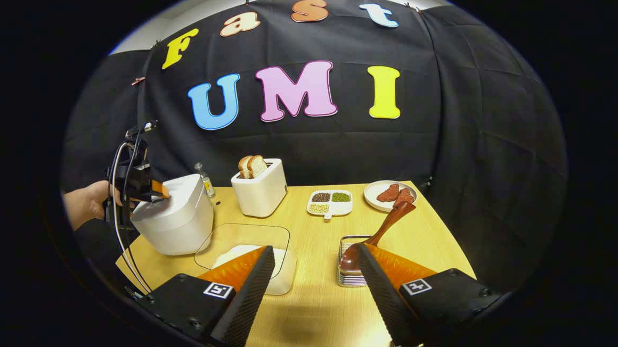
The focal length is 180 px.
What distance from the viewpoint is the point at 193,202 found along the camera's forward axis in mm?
398

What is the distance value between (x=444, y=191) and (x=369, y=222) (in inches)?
25.22

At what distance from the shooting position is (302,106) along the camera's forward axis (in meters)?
0.724

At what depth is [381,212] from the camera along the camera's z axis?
1.700 feet

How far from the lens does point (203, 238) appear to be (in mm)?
393

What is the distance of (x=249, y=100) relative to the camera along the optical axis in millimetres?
711

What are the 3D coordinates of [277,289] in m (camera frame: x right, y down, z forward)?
(-0.062, 0.252, 0.248)

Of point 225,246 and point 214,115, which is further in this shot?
point 214,115

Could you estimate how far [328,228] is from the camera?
481 millimetres

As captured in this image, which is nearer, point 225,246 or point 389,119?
point 225,246

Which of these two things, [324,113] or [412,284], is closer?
[412,284]

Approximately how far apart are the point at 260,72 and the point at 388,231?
0.899 metres

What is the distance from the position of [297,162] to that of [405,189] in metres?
0.518

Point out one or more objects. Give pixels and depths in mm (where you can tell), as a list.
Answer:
- clear container (249,246)
- desk (313,312)
- wooden spoon (397,213)
- chopstick holder (348,275): 266 mm

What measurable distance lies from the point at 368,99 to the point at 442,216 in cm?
85.1

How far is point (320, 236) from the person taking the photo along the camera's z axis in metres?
0.452

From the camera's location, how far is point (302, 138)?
0.785 metres

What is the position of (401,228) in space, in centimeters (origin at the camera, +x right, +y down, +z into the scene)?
(27.1, 18.3, 42.4)
